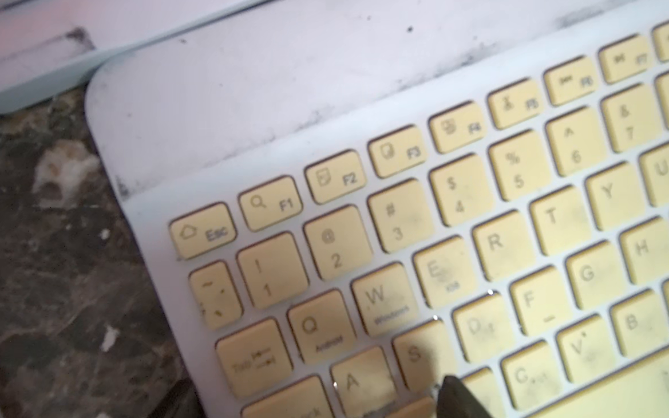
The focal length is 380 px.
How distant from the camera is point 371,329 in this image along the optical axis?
0.305 ft

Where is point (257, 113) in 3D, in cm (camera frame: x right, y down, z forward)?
(-1.8, -2.1, 8.6)

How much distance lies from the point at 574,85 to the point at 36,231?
5.27 inches

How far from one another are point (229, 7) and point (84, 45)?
0.104 feet

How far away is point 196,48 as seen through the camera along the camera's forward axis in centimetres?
8.3

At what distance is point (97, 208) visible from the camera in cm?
9.0

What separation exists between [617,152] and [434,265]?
2.12 inches

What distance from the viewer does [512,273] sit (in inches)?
3.83

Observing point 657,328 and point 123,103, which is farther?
point 657,328

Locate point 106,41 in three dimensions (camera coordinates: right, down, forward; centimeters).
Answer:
(-5.1, -3.5, 8.2)

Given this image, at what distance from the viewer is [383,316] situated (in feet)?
0.306

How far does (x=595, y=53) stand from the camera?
0.096 meters

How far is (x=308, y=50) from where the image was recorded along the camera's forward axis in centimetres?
8.6

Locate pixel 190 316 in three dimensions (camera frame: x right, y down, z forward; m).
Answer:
(-0.032, 0.022, 0.087)

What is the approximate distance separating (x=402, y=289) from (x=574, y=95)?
0.202 feet

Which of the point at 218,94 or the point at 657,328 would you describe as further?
the point at 657,328

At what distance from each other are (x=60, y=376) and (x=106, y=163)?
2.01 inches

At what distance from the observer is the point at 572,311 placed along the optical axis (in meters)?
0.101

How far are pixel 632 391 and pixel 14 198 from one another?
0.159 metres

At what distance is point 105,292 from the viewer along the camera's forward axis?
0.093m
